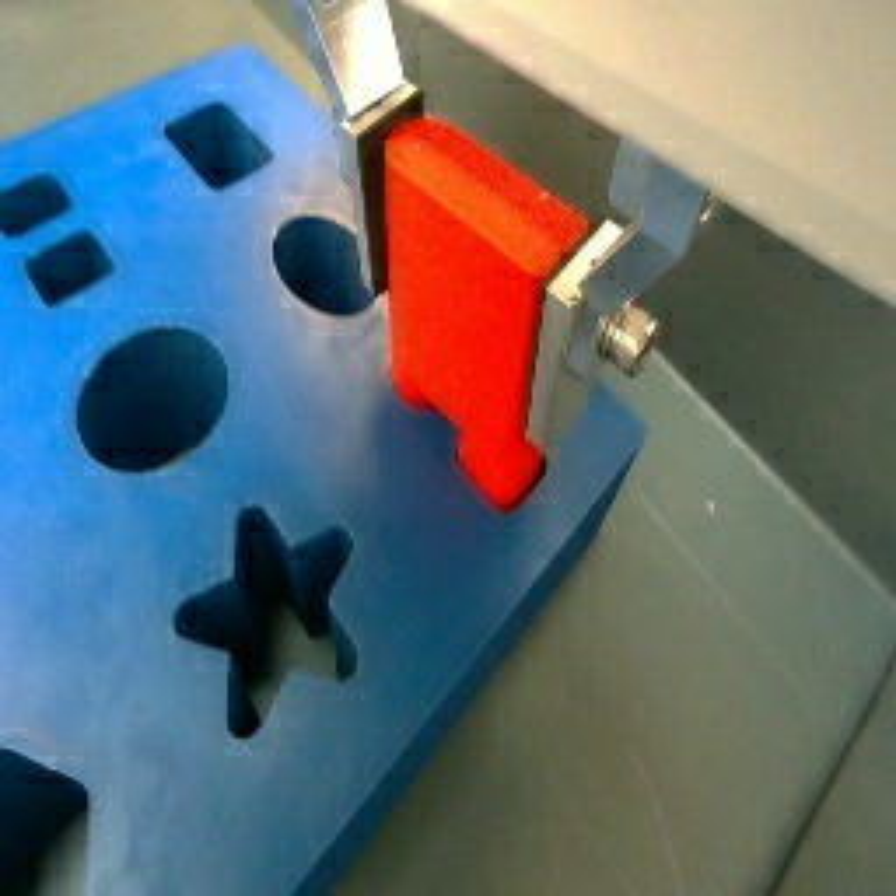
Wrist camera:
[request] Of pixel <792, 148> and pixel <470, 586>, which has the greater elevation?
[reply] It's pixel <792, 148>.
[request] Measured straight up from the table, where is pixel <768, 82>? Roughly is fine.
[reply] It's 151 mm up.
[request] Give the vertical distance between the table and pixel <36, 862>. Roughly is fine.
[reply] Its height is 0 mm.
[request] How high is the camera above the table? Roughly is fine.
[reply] The camera is at 180 mm.
